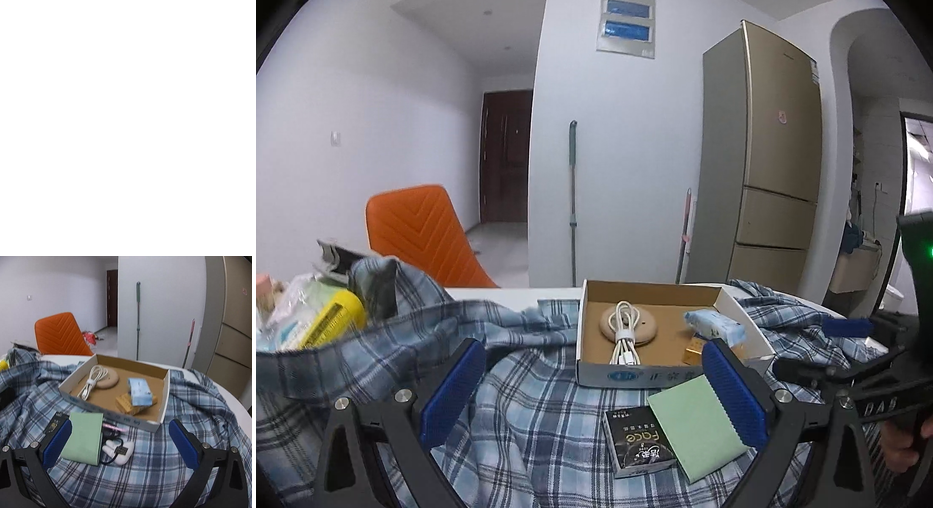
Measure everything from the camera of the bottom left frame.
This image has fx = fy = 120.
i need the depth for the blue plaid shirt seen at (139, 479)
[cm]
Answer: approximately 14.7 centimeters
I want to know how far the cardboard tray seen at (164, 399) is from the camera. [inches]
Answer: approximately 10.0 inches
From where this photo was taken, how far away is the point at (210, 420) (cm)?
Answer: approximately 23.5 centimeters
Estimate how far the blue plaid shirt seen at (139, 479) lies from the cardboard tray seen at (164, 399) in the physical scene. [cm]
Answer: approximately 17.3 centimeters
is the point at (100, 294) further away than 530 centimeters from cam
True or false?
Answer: false
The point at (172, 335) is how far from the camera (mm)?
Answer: approximately 1188 millimeters
